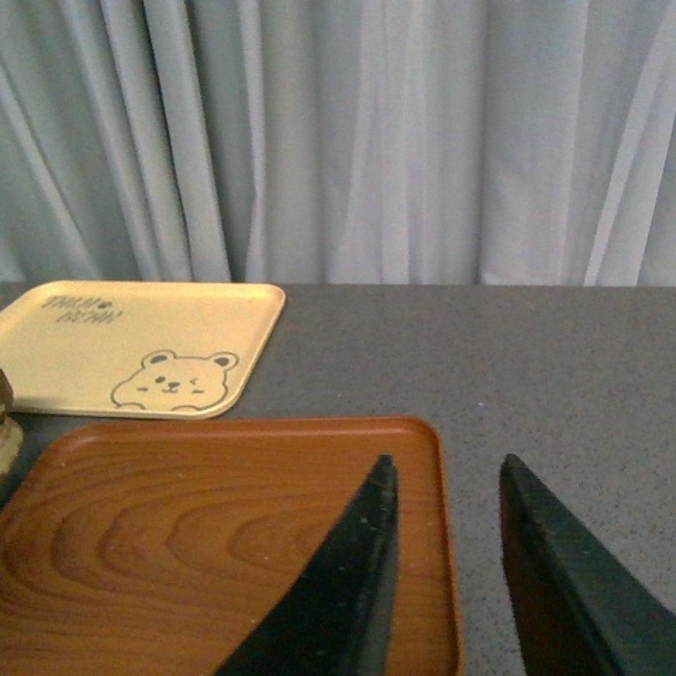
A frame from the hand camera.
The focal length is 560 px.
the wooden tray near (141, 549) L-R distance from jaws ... Left by 18 cm.
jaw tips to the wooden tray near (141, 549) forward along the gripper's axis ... 17 cm.
